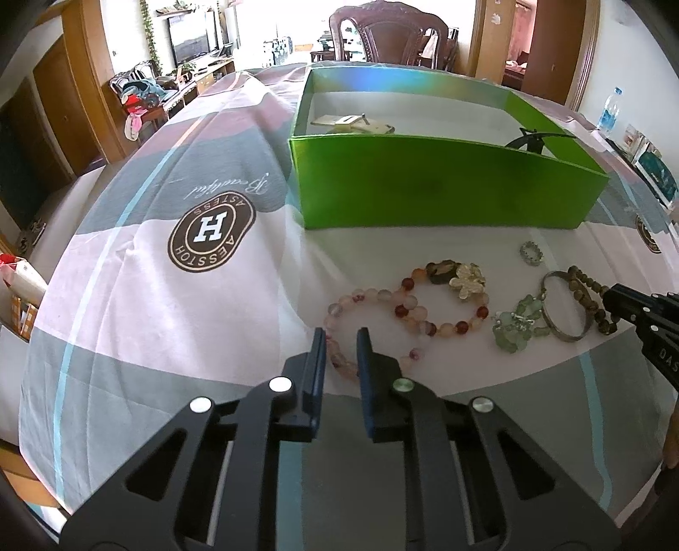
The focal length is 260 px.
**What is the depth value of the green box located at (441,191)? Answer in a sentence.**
It's roughly 0.158 m from the lens.

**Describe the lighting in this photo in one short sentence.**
The scene is brightly lit, with the far background looking washed out in places.

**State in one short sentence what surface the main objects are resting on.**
They rest on a table covered with a grey and pale pink cloth that has blue stripes.

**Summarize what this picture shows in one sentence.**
A black gripper reaches toward several beaded bracelets lying in front of an open green box on a cloth-covered table inside a home.

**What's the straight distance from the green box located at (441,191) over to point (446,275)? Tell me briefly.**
Somewhere around 0.055 m.

